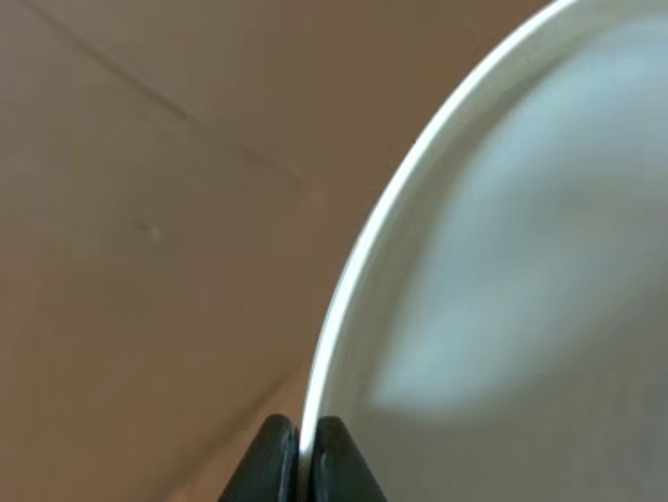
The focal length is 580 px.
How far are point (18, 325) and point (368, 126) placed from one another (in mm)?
359

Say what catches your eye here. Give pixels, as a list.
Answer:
- plate [624, 273]

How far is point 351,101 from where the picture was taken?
476 mm

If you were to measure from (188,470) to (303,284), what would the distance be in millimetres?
293

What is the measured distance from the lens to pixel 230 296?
0.56 metres

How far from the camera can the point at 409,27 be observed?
1.492 ft

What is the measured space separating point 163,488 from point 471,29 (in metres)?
0.60

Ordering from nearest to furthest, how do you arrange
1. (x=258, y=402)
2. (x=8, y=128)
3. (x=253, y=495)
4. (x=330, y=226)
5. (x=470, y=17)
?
(x=253, y=495) → (x=8, y=128) → (x=470, y=17) → (x=330, y=226) → (x=258, y=402)

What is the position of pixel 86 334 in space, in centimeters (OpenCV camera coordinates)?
(-23.3, 7.9, 53.7)

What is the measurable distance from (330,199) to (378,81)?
0.11 m

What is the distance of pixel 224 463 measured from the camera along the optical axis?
657 millimetres

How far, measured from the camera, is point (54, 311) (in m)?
0.51

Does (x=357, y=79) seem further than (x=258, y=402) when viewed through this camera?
No

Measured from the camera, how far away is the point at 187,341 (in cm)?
57.4

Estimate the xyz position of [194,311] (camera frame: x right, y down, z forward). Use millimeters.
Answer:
(-135, 57, 554)

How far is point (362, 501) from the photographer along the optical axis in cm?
6.7

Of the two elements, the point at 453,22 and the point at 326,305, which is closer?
the point at 453,22

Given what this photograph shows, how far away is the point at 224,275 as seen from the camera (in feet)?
1.77
